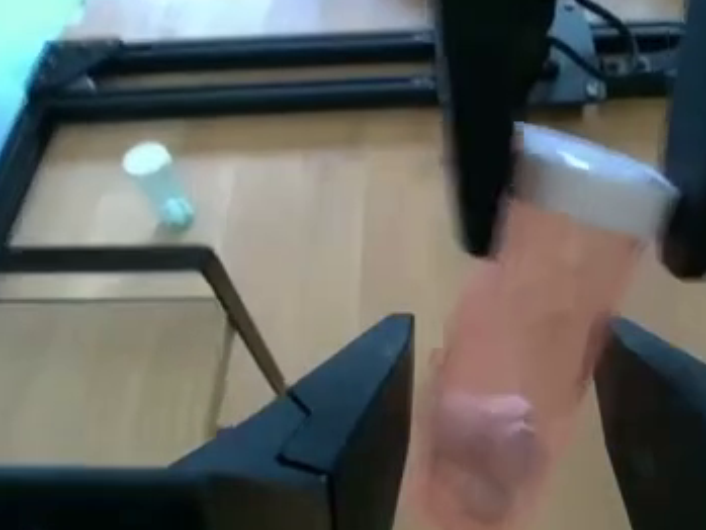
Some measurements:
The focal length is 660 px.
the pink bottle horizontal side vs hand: right
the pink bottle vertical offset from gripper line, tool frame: 2.6 centimeters up
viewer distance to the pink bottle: 9.7 centimeters
